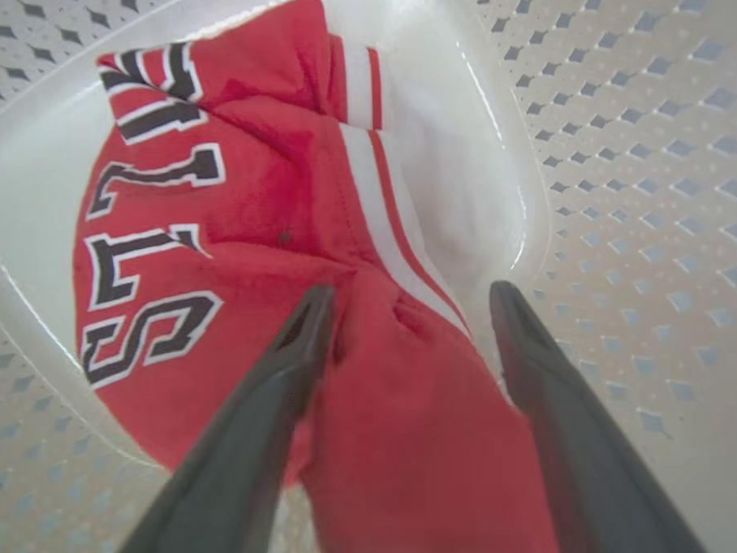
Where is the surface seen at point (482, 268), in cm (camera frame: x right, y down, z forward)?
(6.0, -0.4, 20.7)

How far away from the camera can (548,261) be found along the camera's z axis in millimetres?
198

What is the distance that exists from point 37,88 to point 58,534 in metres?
0.176

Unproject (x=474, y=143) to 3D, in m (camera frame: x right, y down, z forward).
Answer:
(0.051, -0.064, 0.188)

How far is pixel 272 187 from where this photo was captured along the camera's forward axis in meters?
0.154

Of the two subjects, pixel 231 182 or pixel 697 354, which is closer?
pixel 697 354

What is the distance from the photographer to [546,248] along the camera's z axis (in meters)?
0.199

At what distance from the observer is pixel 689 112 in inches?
4.39

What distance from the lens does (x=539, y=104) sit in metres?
0.171

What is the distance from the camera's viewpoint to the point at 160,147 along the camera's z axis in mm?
157

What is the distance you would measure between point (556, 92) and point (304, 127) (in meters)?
0.106

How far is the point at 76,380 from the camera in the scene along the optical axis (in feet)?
0.670

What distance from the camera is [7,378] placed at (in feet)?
0.590

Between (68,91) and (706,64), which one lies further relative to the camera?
(68,91)

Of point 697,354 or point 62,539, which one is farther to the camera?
point 62,539

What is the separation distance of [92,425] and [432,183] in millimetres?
195

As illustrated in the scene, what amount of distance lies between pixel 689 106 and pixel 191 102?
6.83 inches
